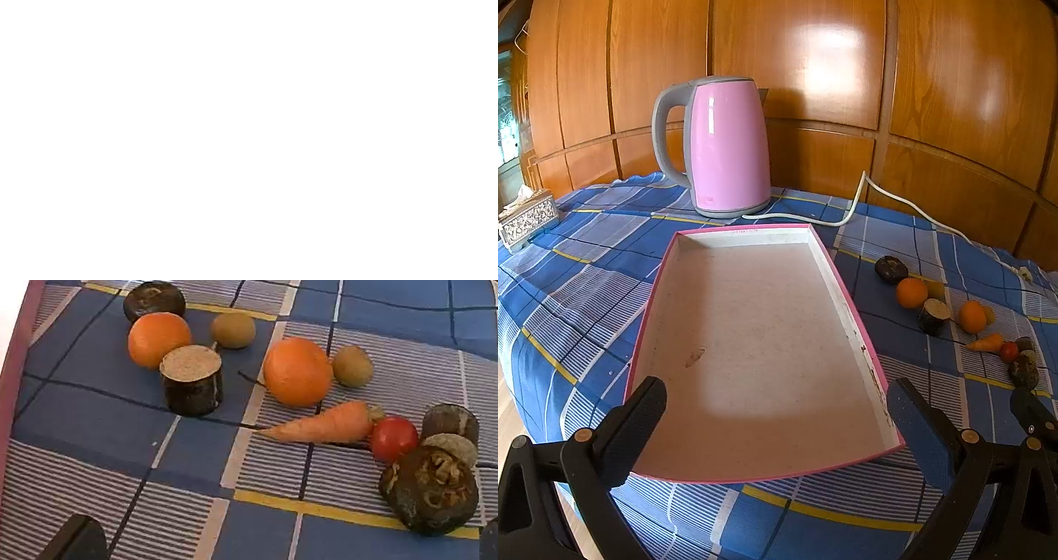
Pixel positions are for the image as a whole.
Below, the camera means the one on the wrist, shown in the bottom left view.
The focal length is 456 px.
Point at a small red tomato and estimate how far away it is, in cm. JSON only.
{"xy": [393, 438], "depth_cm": 22.8}
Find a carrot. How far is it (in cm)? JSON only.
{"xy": [329, 424], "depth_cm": 23.9}
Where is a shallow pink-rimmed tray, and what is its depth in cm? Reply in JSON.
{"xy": [5, 375], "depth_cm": 21.8}
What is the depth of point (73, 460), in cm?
21.7
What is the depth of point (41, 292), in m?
0.326
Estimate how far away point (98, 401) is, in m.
0.252
